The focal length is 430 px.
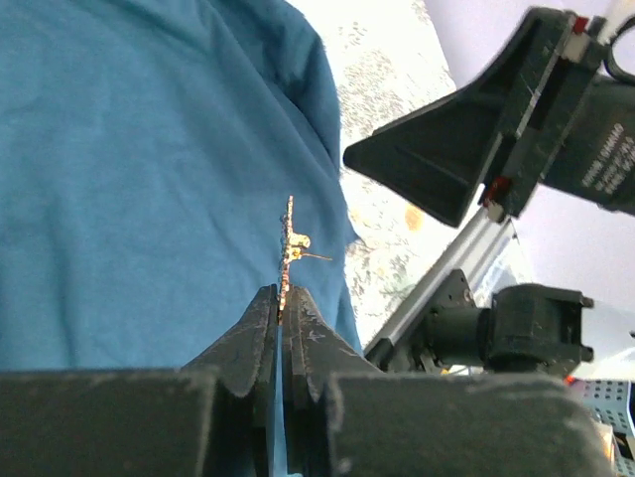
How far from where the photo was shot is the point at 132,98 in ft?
0.90

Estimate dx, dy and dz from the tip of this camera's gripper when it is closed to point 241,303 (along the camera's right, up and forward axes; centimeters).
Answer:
(-4.6, -2.8, 16.6)

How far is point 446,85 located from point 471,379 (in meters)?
0.65

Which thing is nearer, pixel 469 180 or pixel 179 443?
pixel 179 443

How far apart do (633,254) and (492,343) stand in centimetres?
37.2

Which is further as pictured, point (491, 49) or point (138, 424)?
point (491, 49)

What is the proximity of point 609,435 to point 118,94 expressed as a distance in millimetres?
858

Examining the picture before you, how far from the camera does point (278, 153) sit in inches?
13.09

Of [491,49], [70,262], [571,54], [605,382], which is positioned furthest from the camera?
[605,382]

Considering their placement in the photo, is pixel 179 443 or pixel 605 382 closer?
pixel 179 443

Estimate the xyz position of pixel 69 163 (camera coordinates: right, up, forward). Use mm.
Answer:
(-147, 44, 243)

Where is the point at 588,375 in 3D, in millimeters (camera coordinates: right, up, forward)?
(228, -115, 370)

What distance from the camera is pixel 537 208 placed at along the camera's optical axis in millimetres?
678

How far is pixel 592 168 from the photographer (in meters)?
0.20

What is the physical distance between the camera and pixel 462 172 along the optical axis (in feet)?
0.70

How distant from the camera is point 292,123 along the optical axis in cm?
34.8

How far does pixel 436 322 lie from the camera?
470mm

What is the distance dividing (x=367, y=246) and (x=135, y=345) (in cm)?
25.1

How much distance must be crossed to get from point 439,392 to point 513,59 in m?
0.18

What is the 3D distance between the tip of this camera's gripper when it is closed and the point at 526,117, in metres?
0.13

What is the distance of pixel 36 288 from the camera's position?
220 millimetres

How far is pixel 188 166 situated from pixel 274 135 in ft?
0.24

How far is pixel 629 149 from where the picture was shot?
189 millimetres

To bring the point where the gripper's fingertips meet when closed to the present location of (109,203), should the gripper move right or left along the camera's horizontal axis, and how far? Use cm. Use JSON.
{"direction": "left", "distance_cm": 11.8}

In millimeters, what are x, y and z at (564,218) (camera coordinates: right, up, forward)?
(370, 30, 663)

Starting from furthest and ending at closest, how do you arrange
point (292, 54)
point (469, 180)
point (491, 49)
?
point (491, 49) > point (292, 54) > point (469, 180)

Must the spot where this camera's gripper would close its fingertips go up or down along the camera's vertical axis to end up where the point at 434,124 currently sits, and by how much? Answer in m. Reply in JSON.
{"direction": "up", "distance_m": 0.076}
